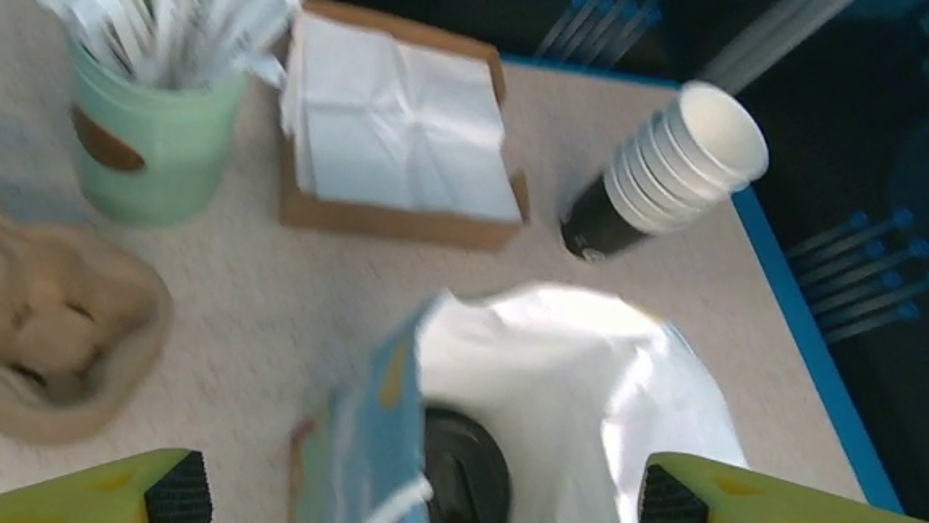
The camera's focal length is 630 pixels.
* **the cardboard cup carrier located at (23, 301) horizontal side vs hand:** left
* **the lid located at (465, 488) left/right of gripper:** right
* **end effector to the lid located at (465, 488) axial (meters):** 0.18
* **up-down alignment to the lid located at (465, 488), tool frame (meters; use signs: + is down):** 0.19
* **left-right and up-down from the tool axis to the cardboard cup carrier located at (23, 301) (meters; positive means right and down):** -0.23, 0.12
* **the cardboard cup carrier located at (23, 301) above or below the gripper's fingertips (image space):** above
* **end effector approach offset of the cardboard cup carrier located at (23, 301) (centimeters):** 24
